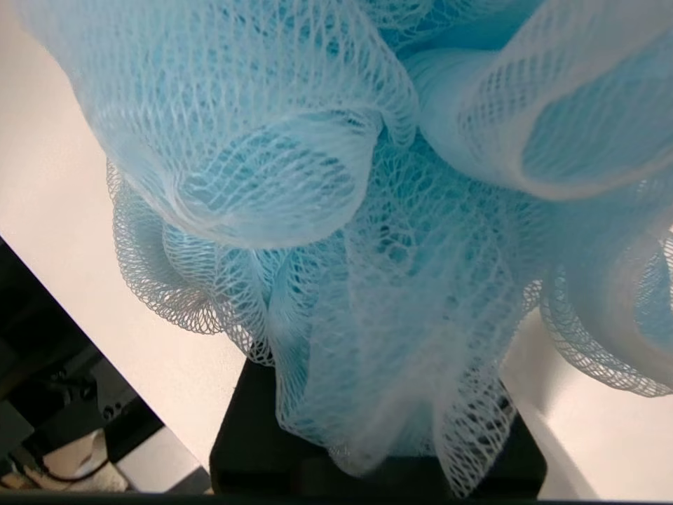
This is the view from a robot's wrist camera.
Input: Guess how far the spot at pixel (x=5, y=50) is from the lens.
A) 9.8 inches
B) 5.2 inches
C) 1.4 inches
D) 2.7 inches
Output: A)
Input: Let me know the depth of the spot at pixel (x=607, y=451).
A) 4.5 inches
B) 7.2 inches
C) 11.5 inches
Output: C)
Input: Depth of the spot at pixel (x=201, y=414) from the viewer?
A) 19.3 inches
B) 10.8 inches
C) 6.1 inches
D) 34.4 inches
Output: B)
